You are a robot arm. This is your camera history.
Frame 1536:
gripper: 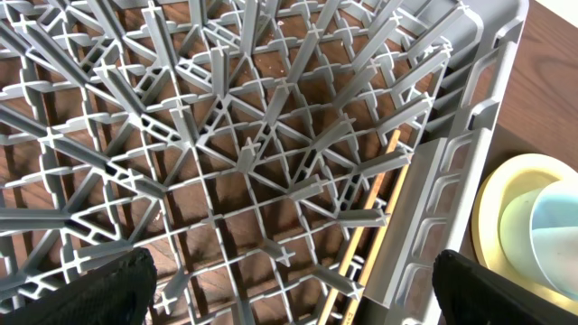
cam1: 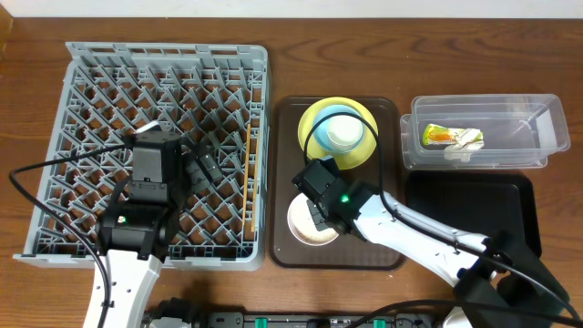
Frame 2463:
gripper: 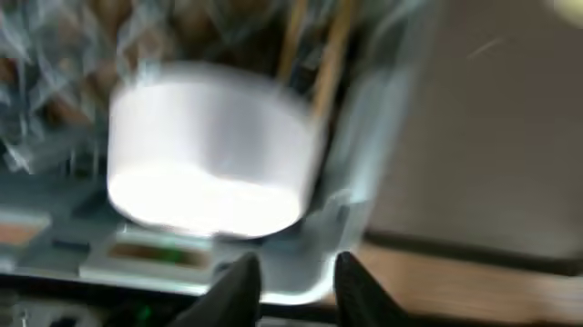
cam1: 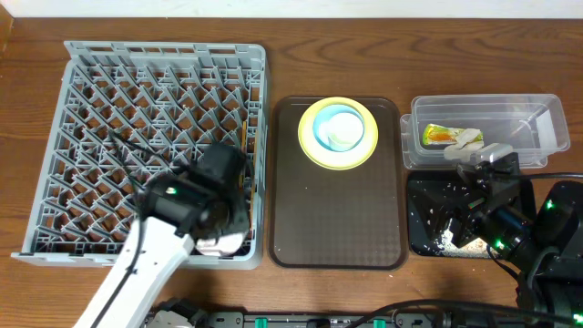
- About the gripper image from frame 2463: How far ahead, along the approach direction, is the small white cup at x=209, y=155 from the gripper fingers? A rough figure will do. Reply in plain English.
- Looks like 4 cm.
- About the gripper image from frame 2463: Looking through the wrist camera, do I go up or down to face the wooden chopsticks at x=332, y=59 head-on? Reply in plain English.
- Go up.
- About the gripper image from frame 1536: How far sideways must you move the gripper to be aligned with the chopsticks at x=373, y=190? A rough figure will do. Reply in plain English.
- For the chopsticks at x=373, y=190: 8 cm right.
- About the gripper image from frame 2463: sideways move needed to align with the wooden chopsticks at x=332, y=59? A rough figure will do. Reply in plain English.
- Approximately 3 cm right.
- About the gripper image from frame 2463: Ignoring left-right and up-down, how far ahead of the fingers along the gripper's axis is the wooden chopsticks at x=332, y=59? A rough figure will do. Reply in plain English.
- It's 13 cm.
